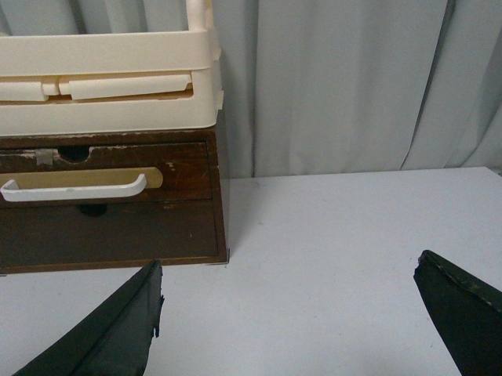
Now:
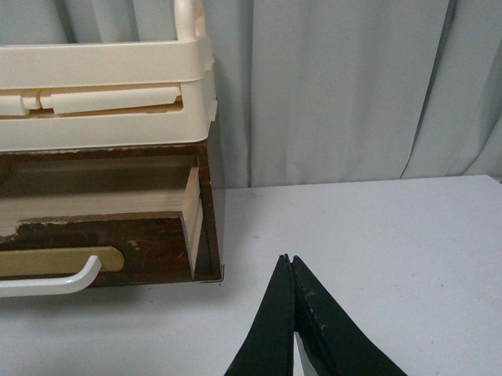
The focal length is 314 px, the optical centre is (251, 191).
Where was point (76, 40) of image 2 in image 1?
[88, 32]
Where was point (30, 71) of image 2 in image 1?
[50, 59]
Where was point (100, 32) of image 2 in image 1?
[111, 25]
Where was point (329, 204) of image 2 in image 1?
[331, 194]
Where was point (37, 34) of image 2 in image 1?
[51, 26]
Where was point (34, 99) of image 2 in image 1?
[53, 85]
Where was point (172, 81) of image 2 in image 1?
[184, 68]
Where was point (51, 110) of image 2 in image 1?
[69, 96]
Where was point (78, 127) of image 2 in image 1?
[94, 112]
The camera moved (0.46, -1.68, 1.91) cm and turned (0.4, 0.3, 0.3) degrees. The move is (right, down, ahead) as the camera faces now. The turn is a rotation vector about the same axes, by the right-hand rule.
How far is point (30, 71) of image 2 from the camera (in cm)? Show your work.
Match in image 1: (50, 59)
Lens distortion: small
With the camera's turn undone = (50, 59) rotated by (-0.4, -0.3, -0.3) degrees = (48, 62)
Parallax in x = 48 - 30 = 18 px
Pixels from centre = 48 - 251 = -203 px
Depth = (focal length * move right - pixels from centre * move ahead) / parallax = (314 * 0.46 - (-203) * 1.91) / 18 = (144.44 - (-387.73)) / 18 = 532.17 / 18 = 29.6 cm
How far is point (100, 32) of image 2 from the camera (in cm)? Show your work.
Match in image 1: (111, 25)
Lens distortion: small
With the camera's turn undone = (111, 25) rotated by (-0.4, -0.3, -0.3) degrees = (109, 28)
Parallax in x = 109 - 100 = 9 px, too small to triangulate
Depth ≈ 46.5 cm
